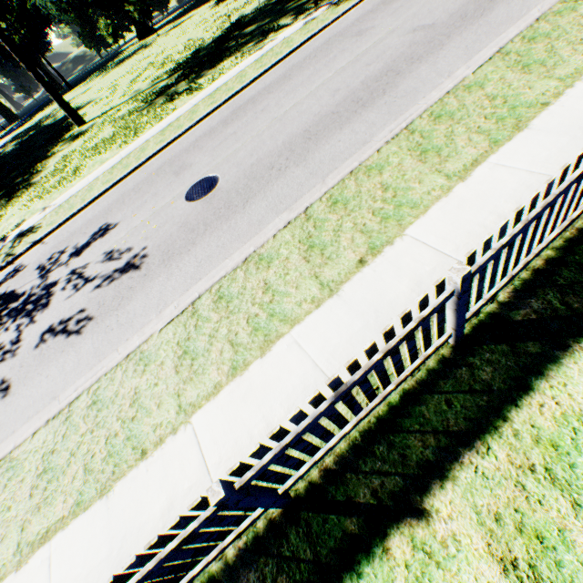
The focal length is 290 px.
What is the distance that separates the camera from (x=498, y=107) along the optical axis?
5.09 meters

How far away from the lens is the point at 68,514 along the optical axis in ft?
12.5

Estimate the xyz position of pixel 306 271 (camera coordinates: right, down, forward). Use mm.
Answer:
(239, -312, 4637)

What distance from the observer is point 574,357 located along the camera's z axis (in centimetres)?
279

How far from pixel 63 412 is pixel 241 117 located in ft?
32.2

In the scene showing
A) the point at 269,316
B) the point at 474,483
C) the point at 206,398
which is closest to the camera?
the point at 474,483

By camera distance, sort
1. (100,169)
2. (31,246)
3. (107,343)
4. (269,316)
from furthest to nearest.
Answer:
(100,169)
(31,246)
(107,343)
(269,316)

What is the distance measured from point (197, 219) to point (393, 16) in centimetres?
996

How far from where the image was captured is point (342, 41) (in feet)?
34.7

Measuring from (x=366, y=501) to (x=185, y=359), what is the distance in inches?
123

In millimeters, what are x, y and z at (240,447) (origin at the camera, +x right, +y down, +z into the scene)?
(-609, 1849, 3449)

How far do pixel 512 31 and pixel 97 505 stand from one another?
38.4 feet

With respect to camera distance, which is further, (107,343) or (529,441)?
(107,343)

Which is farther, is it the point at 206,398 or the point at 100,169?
the point at 100,169

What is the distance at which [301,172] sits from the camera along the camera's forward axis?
260 inches

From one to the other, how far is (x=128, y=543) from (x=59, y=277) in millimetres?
7780

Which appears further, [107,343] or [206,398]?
[107,343]

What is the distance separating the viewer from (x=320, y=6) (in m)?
14.5

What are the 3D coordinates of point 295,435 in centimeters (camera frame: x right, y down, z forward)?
(3, 114, 231)

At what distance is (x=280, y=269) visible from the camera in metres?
4.91

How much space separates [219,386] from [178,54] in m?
31.7

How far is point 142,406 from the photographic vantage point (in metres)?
4.37

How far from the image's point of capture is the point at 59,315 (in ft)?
23.5
